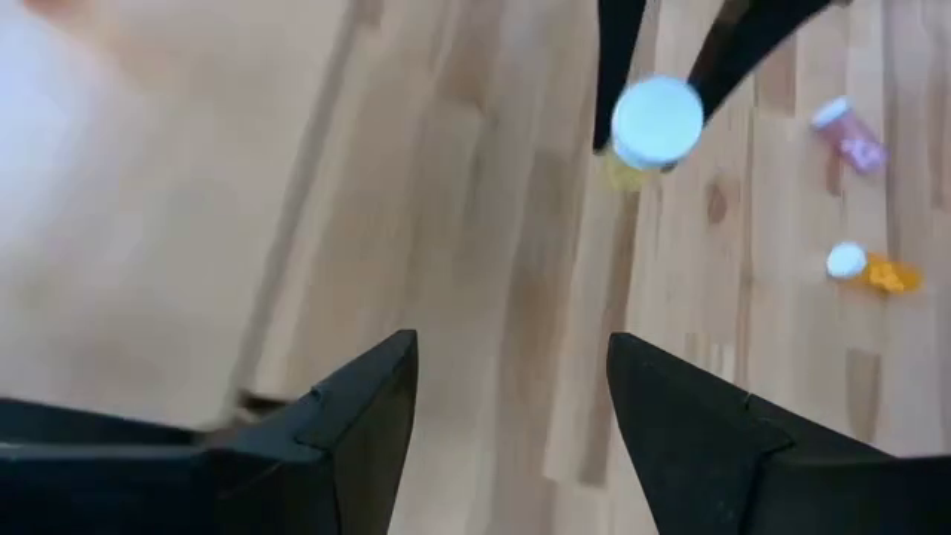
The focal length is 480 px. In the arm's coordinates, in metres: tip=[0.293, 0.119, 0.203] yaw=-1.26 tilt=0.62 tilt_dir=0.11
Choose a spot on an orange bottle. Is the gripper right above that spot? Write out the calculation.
Orange bottle: at (856, 266)
Where the gripper would land: (449, 384)
Error right in the picture ≈ 0.312 m
Error up in the picture ≈ 0.088 m
Picture right, in the arm's axes = (cos(yaw), sin(yaw)) = (cos(-1.26), sin(-1.26)) = (0.306, -0.952)
Picture up, in the arm's axes = (-sin(yaw), cos(yaw)) = (0.952, 0.306)
Move = error right * picture right + error up * picture up = 0.312 * (0.306, -0.952) + 0.088 * (0.952, 0.306) = (0.179, -0.270) m
Target = tip + move = (0.293, 0.119) + (0.179, -0.270) = (0.472, -0.151) m
Length of the move = sqrt(0.179^2 + (-0.270)^2) = 0.324 m
Lined up (within 0.02 m)? 0.324 >= 0.02, so no
